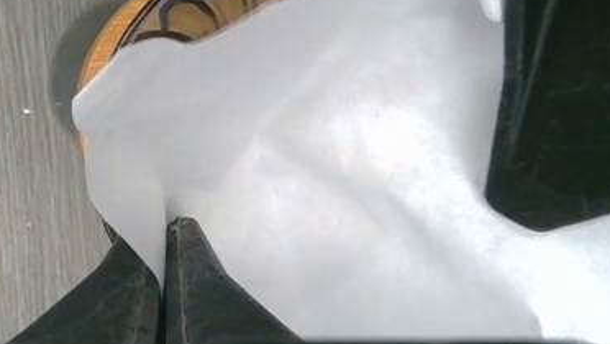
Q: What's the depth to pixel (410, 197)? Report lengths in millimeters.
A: about 149 millimeters
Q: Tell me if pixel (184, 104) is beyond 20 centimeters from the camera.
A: no
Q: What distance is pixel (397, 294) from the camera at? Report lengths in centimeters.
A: about 15.1 centimeters
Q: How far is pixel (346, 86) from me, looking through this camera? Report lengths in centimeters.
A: about 15.5 centimeters
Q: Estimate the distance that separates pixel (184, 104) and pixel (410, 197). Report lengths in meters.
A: about 0.053 meters
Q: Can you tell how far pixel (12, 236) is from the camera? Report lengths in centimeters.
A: about 36.1 centimeters
